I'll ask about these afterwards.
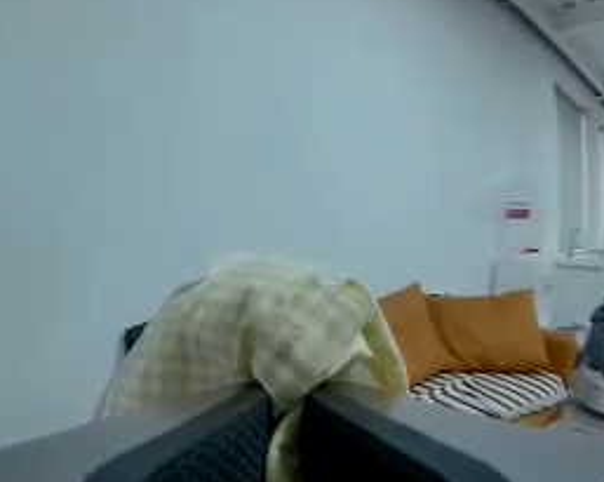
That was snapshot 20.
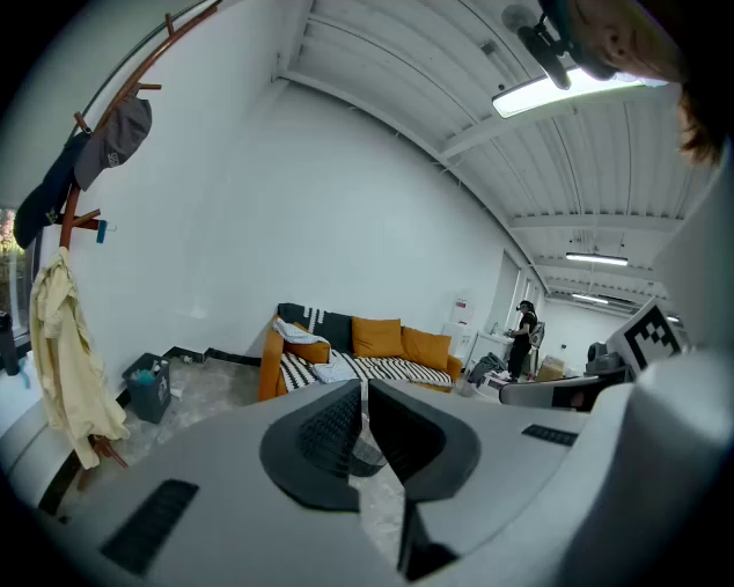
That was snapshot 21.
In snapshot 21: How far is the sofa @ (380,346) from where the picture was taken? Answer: Approx. 4.9ft
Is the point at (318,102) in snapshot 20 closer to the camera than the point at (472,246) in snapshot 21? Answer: Yes
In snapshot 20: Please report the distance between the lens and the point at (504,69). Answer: Approx. 7.0ft
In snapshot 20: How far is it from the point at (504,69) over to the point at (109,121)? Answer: Approx. 8.1ft
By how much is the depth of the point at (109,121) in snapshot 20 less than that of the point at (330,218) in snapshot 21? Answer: 1.6ft
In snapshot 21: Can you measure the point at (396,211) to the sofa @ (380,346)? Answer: Approx. 4.4ft
